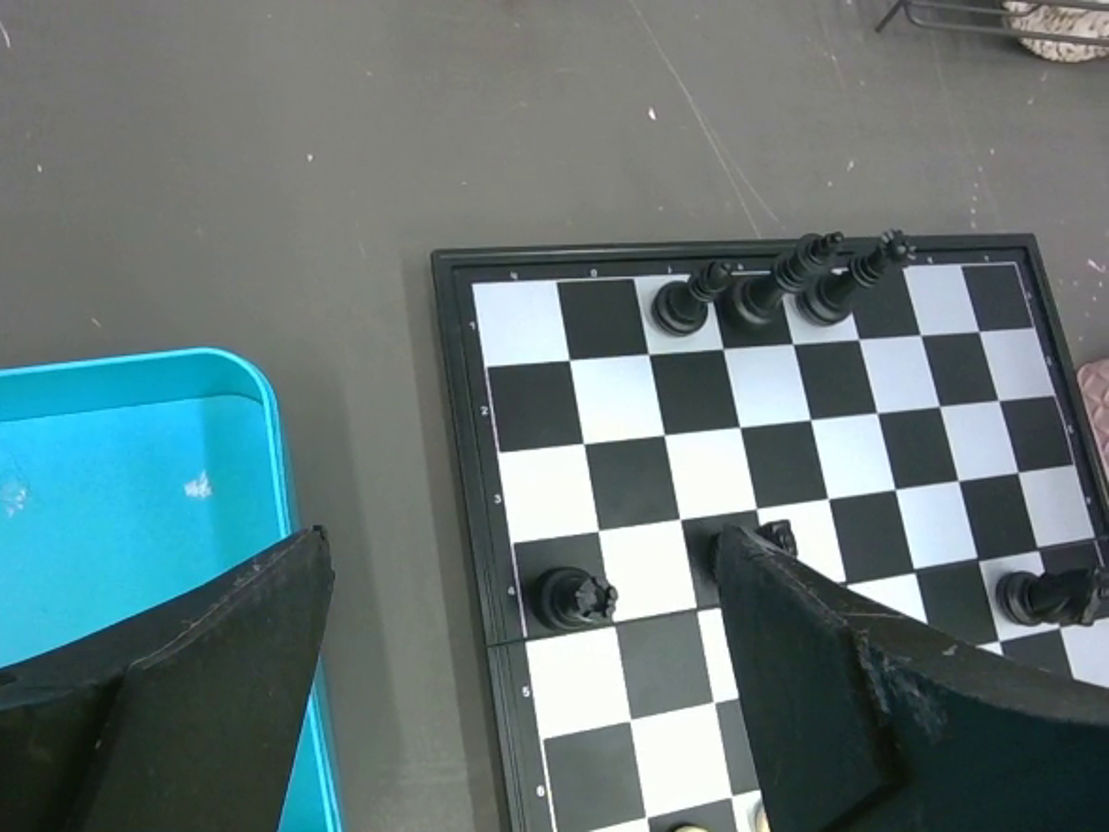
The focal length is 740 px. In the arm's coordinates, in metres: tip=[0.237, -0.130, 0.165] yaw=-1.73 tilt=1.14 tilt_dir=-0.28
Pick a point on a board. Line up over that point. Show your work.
Board: at (914, 432)
Where the gripper would land: (429, 596)
Offset right in the picture: about 0.216 m
Offset up in the picture: about 0.074 m
Picture right, in the arm's axes = (cos(yaw), sin(yaw)) = (cos(-1.73), sin(-1.73)) = (-0.159, -0.987)
Picture up, in the arm's axes = (-sin(yaw), cos(yaw)) = (0.987, -0.159)
Move = offset right * picture right + offset up * picture up = 0.216 * (-0.159, -0.987) + 0.074 * (0.987, -0.159) = (0.039, -0.225) m
New position = tip + move = (0.237, -0.130) + (0.039, -0.225) = (0.276, -0.355) m
Length of the move = sqrt(0.039^2 + (-0.225)^2) = 0.228 m
Already lined up (within 0.02 m)? 0.228 >= 0.02, so no
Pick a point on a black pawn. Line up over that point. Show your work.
Black pawn: at (684, 302)
Where the gripper would land: (429, 596)
Offset right in the picture: about 0.097 m
Offset up in the picture: about 0.118 m
Picture right, in the arm's axes = (cos(yaw), sin(yaw)) = (cos(-1.73), sin(-1.73)) = (-0.159, -0.987)
Picture up, in the arm's axes = (-sin(yaw), cos(yaw)) = (0.987, -0.159)
Move = offset right * picture right + offset up * picture up = 0.097 * (-0.159, -0.987) + 0.118 * (0.987, -0.159) = (0.101, -0.115) m
New position = tip + move = (0.237, -0.130) + (0.101, -0.115) = (0.338, -0.245) m
Length of the move = sqrt(0.101^2 + (-0.115)^2) = 0.153 m
Already lined up (within 0.02 m)? 0.153 >= 0.02, so no
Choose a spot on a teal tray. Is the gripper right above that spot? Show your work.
Teal tray: at (140, 465)
Where the gripper would land: (429, 596)
Offset right in the picture: about -0.111 m
Offset up in the picture: about 0.045 m
Picture right, in the arm's axes = (cos(yaw), sin(yaw)) = (cos(-1.73), sin(-1.73)) = (-0.159, -0.987)
Picture up, in the arm's axes = (-sin(yaw), cos(yaw)) = (0.987, -0.159)
Move = offset right * picture right + offset up * picture up = -0.111 * (-0.159, -0.987) + 0.045 * (0.987, -0.159) = (0.062, 0.102) m
New position = tip + move = (0.237, -0.130) + (0.062, 0.102) = (0.299, -0.028) m
Length of the move = sqrt(0.062^2 + 0.102^2) = 0.119 m
Lined up (within 0.02 m)? 0.119 >= 0.02, so no
